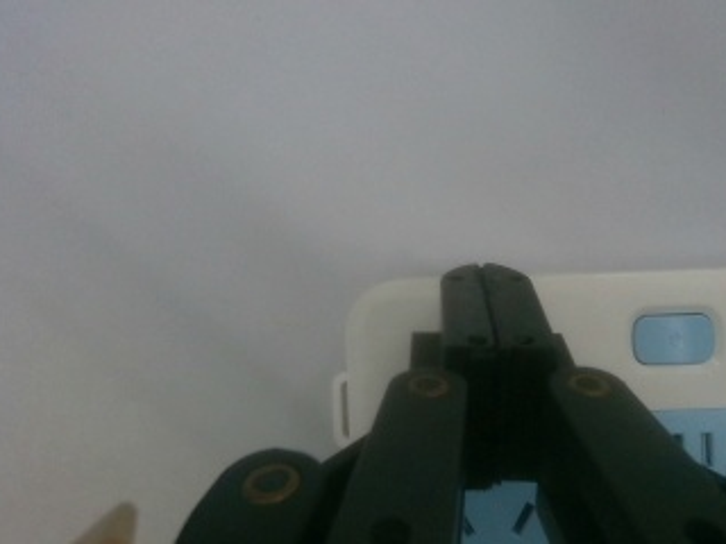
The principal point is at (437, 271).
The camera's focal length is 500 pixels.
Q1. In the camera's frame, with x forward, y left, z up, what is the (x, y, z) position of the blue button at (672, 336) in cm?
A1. (11.2, -5.4, -1.5)

